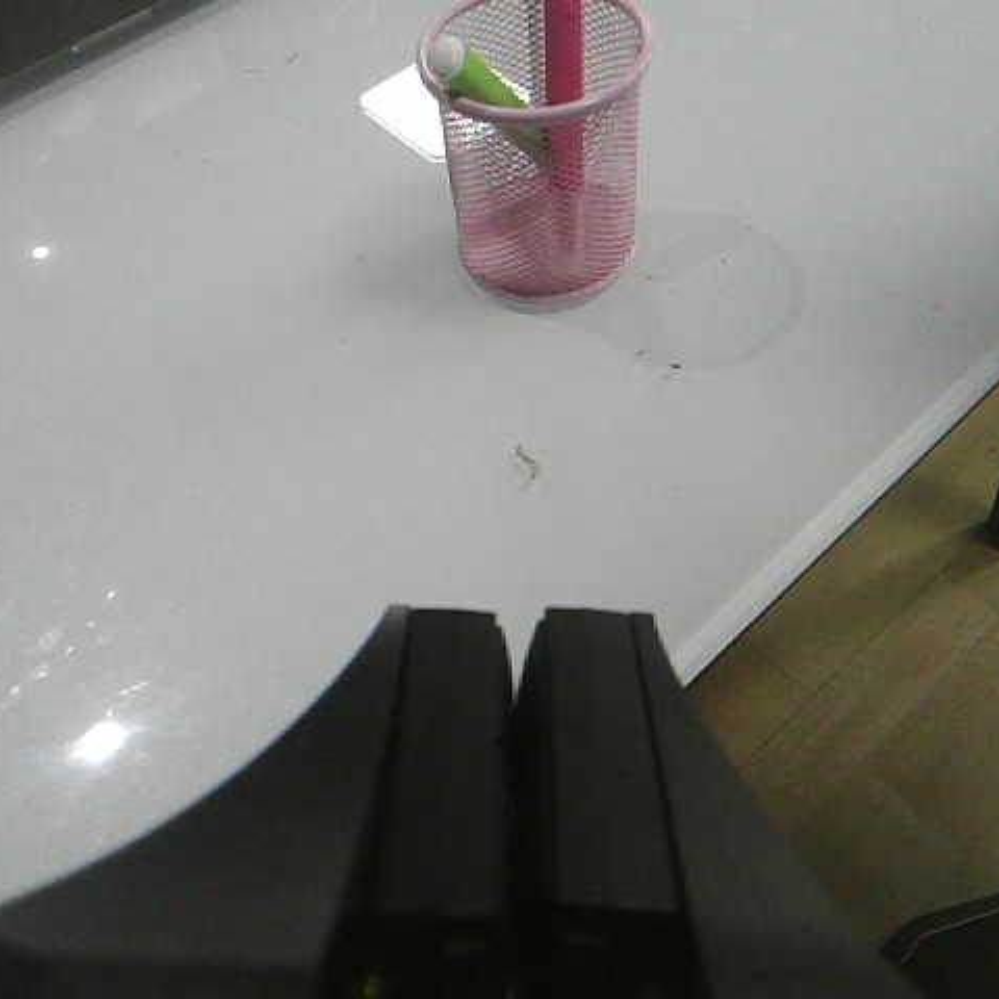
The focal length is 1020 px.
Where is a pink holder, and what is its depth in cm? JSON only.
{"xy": [544, 175], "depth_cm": 39.2}
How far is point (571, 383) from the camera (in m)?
0.416
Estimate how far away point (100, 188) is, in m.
0.515
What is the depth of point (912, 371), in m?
0.405
